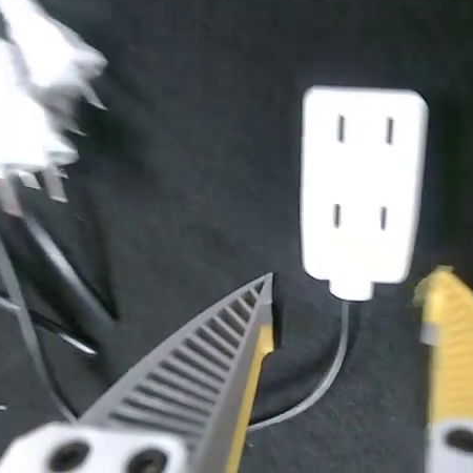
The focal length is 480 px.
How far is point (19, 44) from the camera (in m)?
0.156
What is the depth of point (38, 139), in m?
0.149
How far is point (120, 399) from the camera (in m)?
0.084
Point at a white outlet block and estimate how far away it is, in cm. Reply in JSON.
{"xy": [365, 184], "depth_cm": 11.7}
